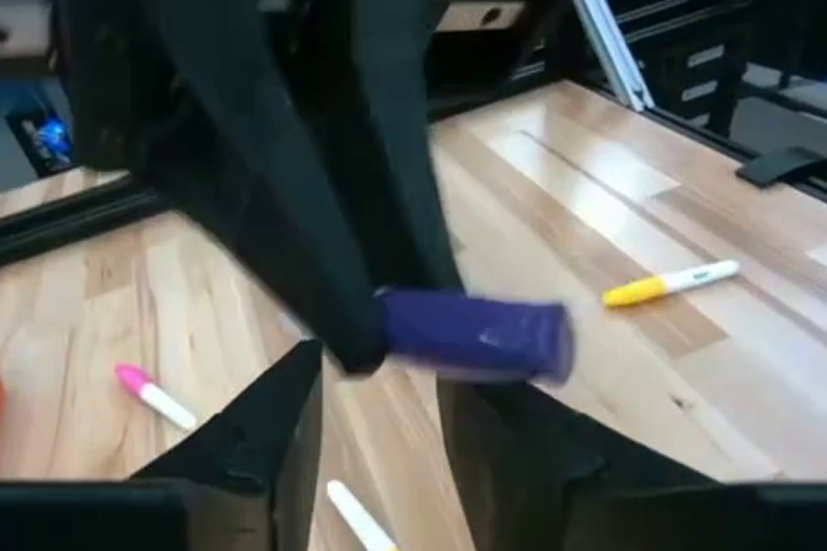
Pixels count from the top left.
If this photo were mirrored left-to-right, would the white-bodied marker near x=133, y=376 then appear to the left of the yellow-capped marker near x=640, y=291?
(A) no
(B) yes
(A)
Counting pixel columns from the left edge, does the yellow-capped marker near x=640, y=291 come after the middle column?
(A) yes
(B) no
(A)
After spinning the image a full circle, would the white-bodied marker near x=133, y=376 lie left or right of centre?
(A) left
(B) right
(A)
